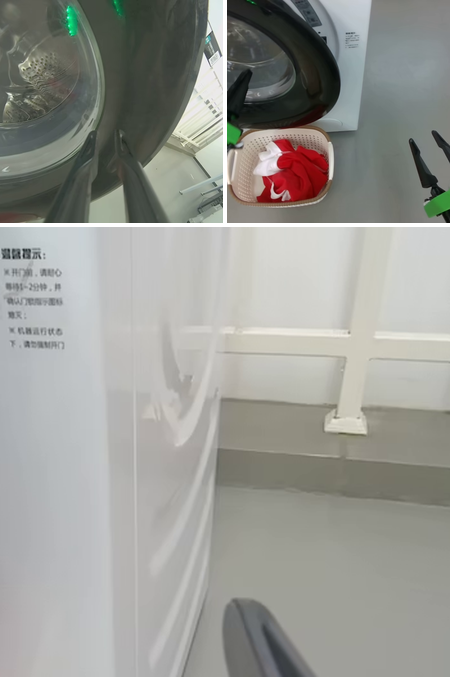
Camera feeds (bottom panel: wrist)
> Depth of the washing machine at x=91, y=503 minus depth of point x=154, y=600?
-6.4 in.
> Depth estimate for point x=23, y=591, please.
15.5 in.
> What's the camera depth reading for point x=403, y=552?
43.5 in.
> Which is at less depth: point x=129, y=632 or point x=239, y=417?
Point x=129, y=632.
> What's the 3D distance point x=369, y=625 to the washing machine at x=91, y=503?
26.0 in.
